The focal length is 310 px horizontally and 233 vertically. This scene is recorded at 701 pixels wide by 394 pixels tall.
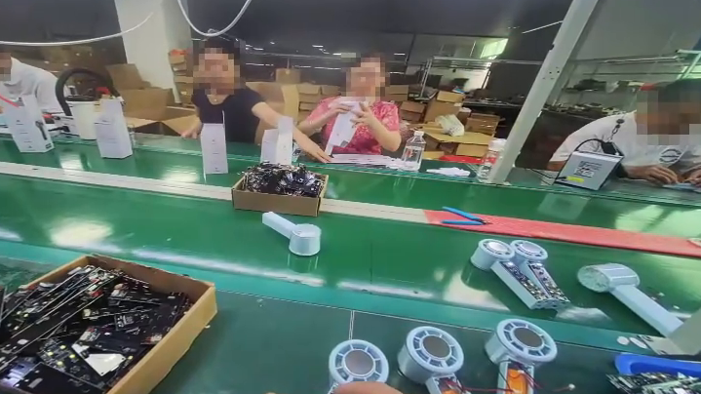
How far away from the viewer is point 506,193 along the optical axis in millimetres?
1256

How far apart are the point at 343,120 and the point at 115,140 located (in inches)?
30.12

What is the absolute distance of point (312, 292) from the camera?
47.8 centimetres

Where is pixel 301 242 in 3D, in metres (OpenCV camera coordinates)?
(-0.091, 0.109, 0.553)

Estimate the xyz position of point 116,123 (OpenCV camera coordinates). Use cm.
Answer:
(-75.7, -31.8, 89.4)

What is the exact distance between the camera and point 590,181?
1.206m

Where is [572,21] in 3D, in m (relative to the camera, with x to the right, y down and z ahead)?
(0.536, -0.573, 0.795)

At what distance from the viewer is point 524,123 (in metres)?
0.971

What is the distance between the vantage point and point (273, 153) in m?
0.835

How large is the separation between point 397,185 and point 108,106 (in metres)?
1.098

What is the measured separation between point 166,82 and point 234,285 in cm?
598.6

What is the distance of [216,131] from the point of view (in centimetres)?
85.3

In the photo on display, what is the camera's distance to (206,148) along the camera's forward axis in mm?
851

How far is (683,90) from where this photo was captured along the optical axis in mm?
1172

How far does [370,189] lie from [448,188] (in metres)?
0.296

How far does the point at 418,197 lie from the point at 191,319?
3.460 feet

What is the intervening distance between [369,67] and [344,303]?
1.223 m

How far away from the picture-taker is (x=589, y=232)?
85.9 cm
